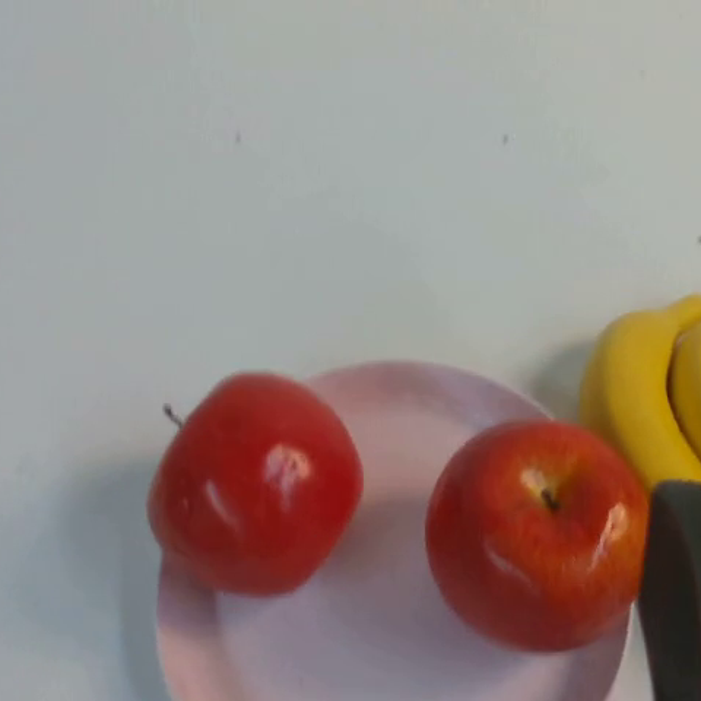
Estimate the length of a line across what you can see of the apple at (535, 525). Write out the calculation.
Physical size ≈ 8.0 cm
Edges: (522, 648), (547, 420)
Size in pixels = √((547 − 522)² + (648 − 420)²) = 229 px
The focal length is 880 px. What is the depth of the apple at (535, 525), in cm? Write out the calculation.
Depth = focal length × physical size / size in pixels = 880 × 8.0 / 229 = 30.7 cm
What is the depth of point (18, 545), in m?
0.391
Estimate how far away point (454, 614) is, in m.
0.329
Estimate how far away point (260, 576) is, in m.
0.323
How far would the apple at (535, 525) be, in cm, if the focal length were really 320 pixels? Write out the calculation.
Depth = focal length × physical size / size in pixels = 320 × 8.0 / 229 = 11.2 cm
